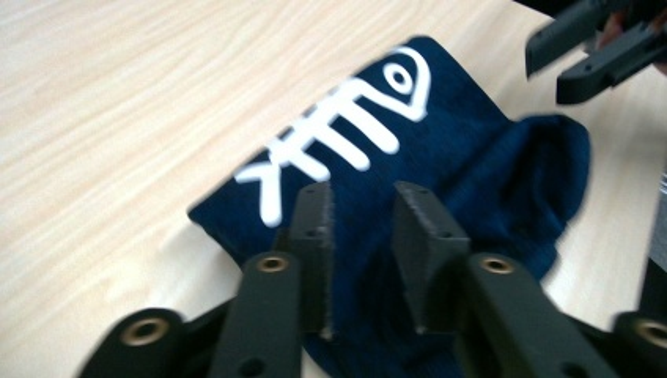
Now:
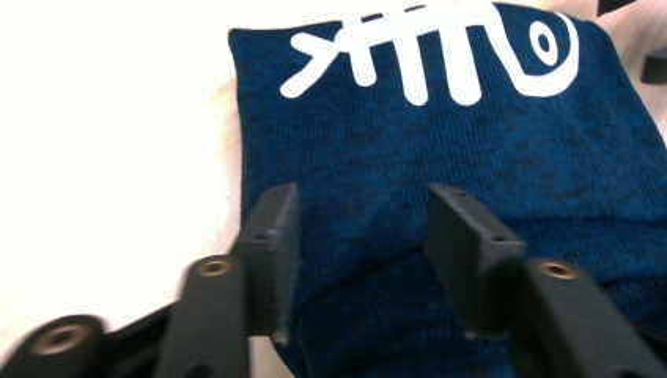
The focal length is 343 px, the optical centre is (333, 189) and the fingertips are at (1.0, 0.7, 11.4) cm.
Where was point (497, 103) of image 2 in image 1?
[409, 137]
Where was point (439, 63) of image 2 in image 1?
[357, 133]
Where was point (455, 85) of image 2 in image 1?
[378, 141]
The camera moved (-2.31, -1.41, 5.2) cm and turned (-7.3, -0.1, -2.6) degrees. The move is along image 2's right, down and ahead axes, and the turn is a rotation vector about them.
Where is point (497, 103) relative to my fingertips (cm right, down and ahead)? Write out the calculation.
Same point in image 1: (409, 137)
Lens distortion: small
Without the rotation = (409, 137) rotated by (7.3, 0.1, 2.6) degrees = (415, 95)
Disparity in x = 415 - 497 = -82 px
Pixels from centre = 415 - 333 = 82 px
Depth = (focal length * move right - pixels from centre * move ahead) / disparity = (343 * (-2.31) - 82 * 5.2) / (-82) = (-792.33 - 426.4) / (-82) = -1218.73 / (-82) = 14.9 cm
Right of the camera = (x - centre x) * depth / focal length = (497 - 333) * 14.9 / 343 = 7.1 cm
Down from the camera = (y - centre y) * depth / focal length = (103 - 189) * 14.9 / 343 = -3.7 cm
From the fingertips = (right, down, depth) - fingertips = (7.1, -3.7, 14.9) - (1.0, 0.7, 11.4) = (6.1, -4.4, 3.5) cm
Between the fingers? no
